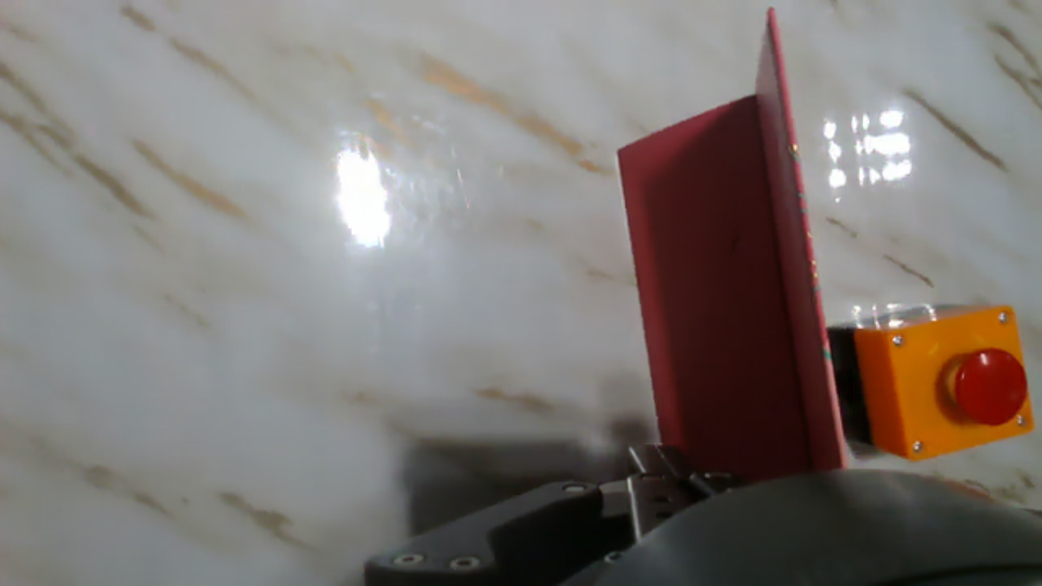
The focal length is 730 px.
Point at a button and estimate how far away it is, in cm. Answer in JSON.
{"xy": [985, 386], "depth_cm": 38.2}
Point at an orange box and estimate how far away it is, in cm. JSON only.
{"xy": [928, 388], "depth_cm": 39.6}
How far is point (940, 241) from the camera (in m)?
0.47
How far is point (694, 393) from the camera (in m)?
0.41
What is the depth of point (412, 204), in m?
0.42
